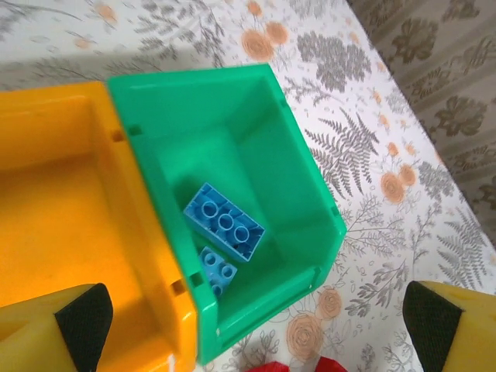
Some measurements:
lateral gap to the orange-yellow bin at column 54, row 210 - left 0.137 metres
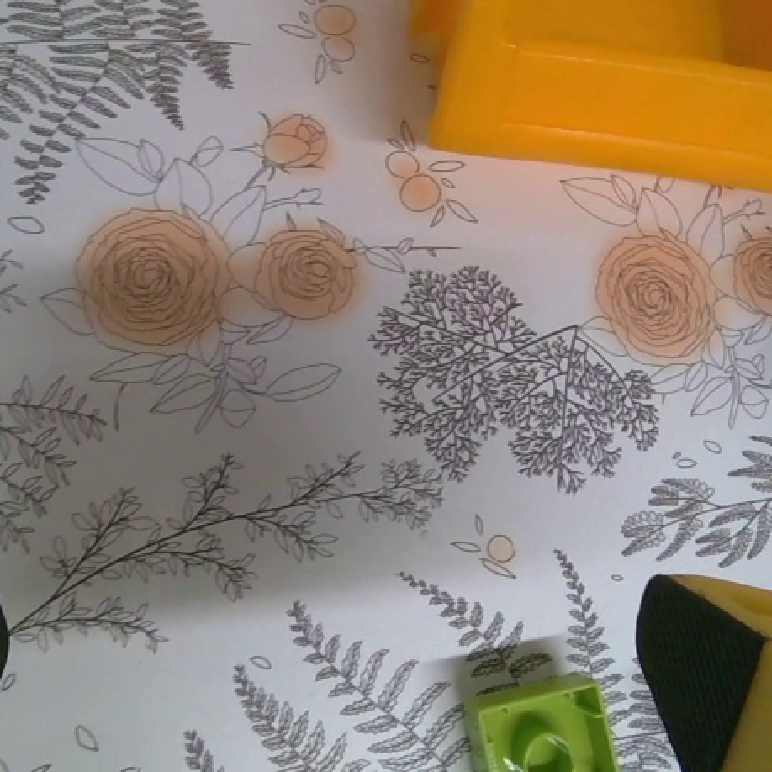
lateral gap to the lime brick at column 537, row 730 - right 0.053 metres
